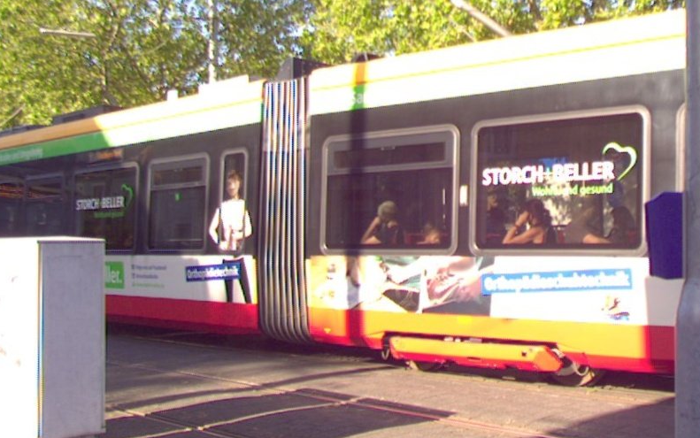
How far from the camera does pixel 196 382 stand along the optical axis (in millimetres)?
11663

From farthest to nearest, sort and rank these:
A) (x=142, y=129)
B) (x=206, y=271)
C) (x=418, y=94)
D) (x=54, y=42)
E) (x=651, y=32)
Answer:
(x=54, y=42) → (x=142, y=129) → (x=206, y=271) → (x=418, y=94) → (x=651, y=32)

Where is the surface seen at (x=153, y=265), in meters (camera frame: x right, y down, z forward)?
(-2.60, 0.61, 12.41)

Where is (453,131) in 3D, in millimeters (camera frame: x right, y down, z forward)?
(1040, -848, 8739)

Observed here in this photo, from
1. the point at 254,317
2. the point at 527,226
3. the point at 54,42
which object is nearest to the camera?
the point at 527,226

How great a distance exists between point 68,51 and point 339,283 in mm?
26328

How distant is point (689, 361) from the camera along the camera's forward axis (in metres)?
6.90

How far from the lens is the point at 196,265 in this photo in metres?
11.6

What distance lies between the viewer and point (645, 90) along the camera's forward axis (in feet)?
23.9

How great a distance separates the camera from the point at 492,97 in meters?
8.37

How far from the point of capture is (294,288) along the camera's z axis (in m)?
10.2

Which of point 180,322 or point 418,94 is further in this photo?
point 180,322

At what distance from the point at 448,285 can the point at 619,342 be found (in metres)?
1.85

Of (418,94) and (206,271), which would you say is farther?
(206,271)

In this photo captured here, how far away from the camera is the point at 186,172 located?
12254mm

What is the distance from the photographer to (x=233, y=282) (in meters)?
11.0

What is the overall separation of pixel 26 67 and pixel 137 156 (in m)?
22.1

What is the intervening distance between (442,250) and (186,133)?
473 centimetres

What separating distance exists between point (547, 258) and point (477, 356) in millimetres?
1205

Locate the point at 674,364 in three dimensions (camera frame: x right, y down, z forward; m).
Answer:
(2.70, 1.17, 7.04)

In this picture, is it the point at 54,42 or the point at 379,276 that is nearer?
the point at 379,276

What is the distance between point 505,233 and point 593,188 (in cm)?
254

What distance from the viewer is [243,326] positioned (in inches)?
427
